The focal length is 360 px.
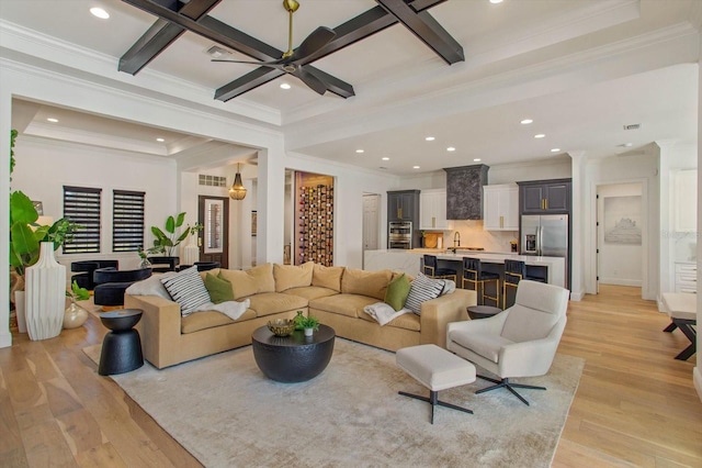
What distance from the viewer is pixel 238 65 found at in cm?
427

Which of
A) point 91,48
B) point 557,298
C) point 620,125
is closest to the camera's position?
point 557,298

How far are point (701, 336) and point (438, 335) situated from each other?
2.22 m

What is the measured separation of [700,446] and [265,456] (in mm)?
2864

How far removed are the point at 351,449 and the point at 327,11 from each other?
3467mm

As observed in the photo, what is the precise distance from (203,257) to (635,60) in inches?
372

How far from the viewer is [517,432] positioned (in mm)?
2533

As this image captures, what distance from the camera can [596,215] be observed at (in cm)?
819

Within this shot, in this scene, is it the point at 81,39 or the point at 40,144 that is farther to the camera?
the point at 40,144

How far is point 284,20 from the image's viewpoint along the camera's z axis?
3.36 meters

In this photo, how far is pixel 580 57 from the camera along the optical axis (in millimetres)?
3598

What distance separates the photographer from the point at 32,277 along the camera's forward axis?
4.45 metres

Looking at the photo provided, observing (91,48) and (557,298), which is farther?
(91,48)

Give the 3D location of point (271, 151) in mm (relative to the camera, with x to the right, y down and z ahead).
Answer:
(-1443, -1503, 6582)

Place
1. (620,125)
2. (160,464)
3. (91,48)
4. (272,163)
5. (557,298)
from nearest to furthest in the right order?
1. (160,464)
2. (557,298)
3. (91,48)
4. (620,125)
5. (272,163)

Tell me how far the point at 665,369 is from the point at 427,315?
8.02 ft

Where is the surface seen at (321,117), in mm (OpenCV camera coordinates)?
(-454, -1824, 5664)

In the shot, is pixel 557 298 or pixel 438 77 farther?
pixel 438 77

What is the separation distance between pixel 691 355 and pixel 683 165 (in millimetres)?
4132

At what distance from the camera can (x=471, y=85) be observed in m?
4.30

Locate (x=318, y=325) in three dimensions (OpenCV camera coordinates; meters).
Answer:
(-0.31, 0.89, 3.51)

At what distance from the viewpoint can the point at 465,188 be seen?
8664 millimetres

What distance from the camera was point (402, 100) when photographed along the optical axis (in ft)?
16.1
